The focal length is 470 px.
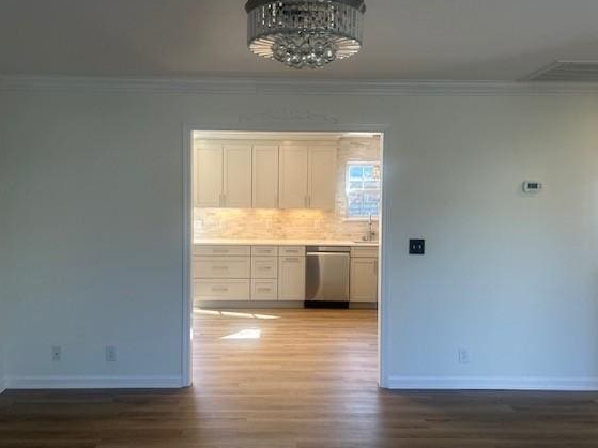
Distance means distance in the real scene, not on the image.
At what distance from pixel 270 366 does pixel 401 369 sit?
3.83 feet

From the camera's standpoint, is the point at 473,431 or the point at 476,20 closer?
the point at 476,20

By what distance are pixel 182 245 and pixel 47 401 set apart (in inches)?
58.1

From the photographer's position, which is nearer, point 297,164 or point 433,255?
point 433,255

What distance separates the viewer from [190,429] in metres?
3.05

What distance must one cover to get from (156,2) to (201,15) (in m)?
0.24

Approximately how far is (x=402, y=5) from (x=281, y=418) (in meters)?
2.62

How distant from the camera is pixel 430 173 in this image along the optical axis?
3.66 meters

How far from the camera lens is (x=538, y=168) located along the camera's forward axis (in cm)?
366

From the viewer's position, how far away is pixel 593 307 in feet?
12.2

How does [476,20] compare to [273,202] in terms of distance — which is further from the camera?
[273,202]

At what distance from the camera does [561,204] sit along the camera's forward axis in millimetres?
3671

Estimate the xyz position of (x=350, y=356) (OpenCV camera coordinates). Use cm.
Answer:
(49, 126, 451)

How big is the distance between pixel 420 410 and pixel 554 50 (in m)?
2.52

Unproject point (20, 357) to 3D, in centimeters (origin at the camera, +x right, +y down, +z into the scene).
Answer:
(-213, 102, 360)

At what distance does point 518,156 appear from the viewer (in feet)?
12.0

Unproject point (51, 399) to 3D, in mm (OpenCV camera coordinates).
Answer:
(-1820, 1291, 3463)

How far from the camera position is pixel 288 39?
1.46 m

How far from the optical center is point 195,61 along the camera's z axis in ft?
10.1

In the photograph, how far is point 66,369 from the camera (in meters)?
3.63

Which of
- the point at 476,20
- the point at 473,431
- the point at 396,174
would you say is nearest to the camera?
the point at 476,20

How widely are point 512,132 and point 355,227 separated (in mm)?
3559

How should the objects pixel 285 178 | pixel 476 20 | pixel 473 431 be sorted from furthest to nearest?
pixel 285 178
pixel 473 431
pixel 476 20
